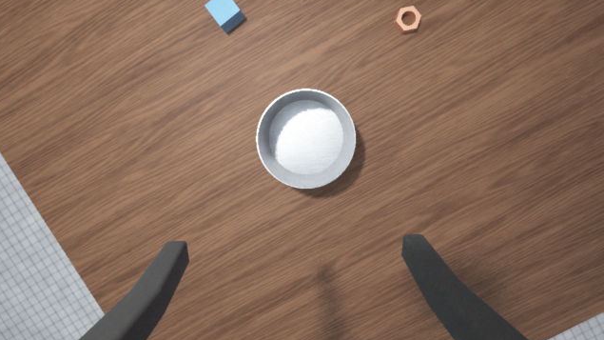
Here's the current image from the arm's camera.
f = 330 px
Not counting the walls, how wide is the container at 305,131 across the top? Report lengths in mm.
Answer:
99
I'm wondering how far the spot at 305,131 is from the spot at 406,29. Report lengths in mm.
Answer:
168
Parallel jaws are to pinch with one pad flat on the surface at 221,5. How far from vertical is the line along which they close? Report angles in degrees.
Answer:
0
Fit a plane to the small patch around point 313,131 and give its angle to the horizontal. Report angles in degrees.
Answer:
0
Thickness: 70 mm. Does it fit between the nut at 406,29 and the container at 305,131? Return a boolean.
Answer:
true
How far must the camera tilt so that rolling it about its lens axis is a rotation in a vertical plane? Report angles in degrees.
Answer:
83
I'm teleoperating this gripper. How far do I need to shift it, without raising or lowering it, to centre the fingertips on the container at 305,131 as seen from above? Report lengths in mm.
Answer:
36
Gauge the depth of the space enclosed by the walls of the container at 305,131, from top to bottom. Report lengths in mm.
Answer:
75
